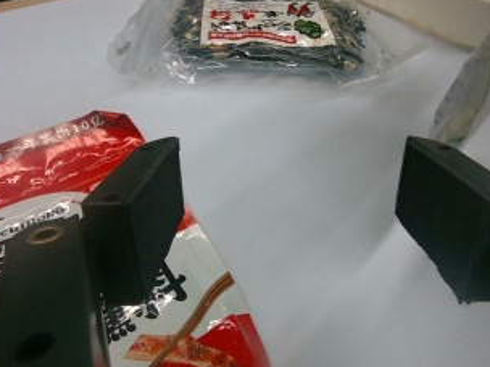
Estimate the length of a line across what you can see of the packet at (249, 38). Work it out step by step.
True span ≈ 30.4 cm
Opposite edges: (122, 33), (420, 46)
Apparent span = √((420 - 122)² + (46 - 33)²) = 298 px
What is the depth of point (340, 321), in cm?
17.0
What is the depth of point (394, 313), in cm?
17.5
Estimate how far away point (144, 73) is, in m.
0.283
